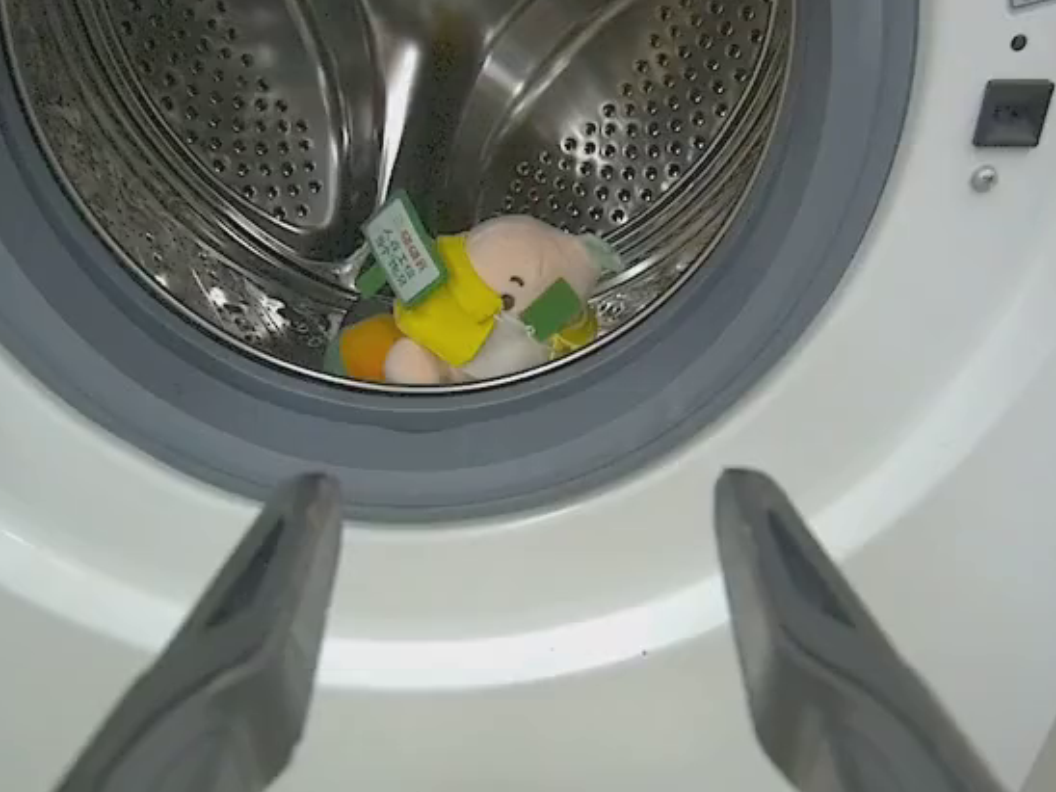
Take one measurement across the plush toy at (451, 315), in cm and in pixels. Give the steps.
Real size ≈ 15.1 cm
Opposite edges: (339, 357), (612, 256)
Size in pixels = √((612 - 339)² + (357 - 256)²) = 291 px
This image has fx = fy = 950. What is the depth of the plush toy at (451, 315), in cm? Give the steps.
Distance from the camera = focal length × real size / size in pixels = 950 × 15.1 / 291 = 49.3 cm
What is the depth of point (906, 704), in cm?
7.3
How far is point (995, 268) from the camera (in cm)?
33.6
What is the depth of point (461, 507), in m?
0.390
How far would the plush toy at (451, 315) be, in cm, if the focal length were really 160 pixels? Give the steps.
Distance from the camera = focal length × real size / size in pixels = 160 × 15.1 / 291 = 8.3 cm
